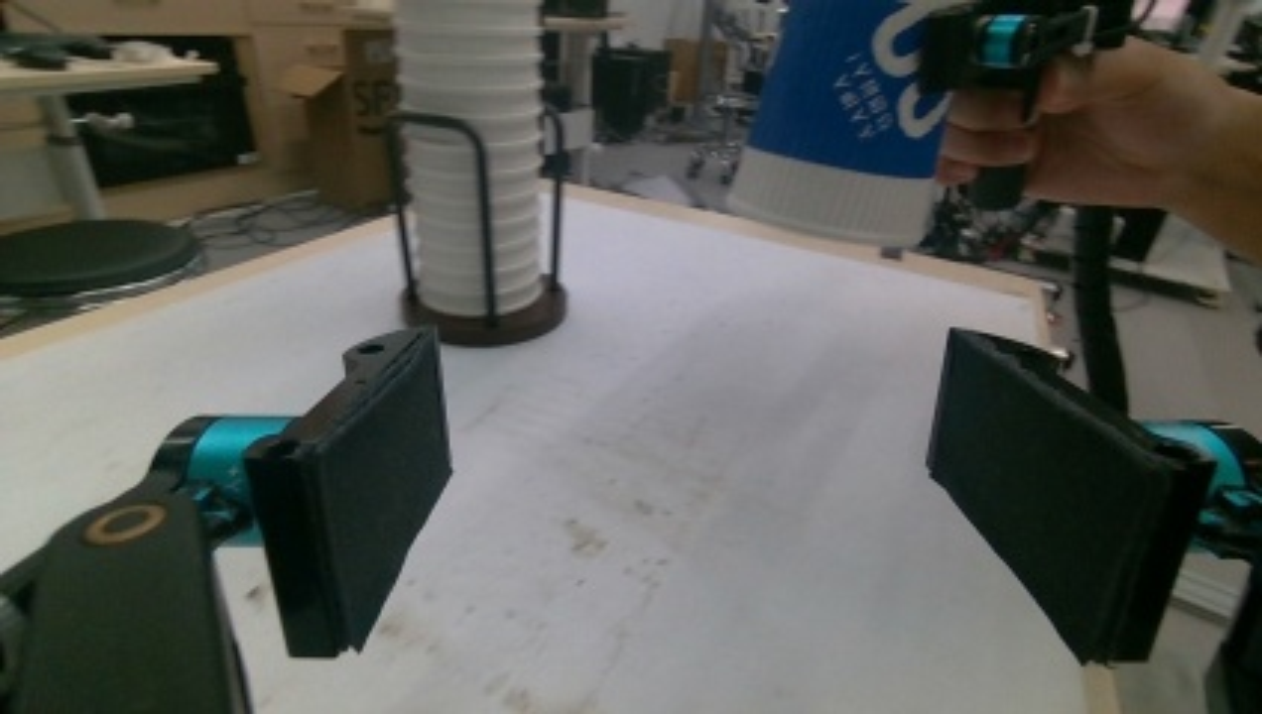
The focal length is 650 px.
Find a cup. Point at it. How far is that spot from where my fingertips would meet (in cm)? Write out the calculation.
Where the fingertips would meet: pixel (686, 398), depth ~ 11.4 cm
Cup: pixel (837, 159), depth ~ 21.8 cm
Ahead = object depth - fingertip depth = 21.8 - 11.4 = 10.4 cm
Right of the fingertips ~ 6.0 cm
Down from the fingertips ~ -7.4 cm
Straight-line distance = sqrt(ahead**2 + right**2 + down**2) = sqrt(10.4**2 + 6.0**2 + (-7.4)**2) = 14.1 cm
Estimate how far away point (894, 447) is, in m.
0.324
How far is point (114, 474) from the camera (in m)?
0.271
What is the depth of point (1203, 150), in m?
0.267
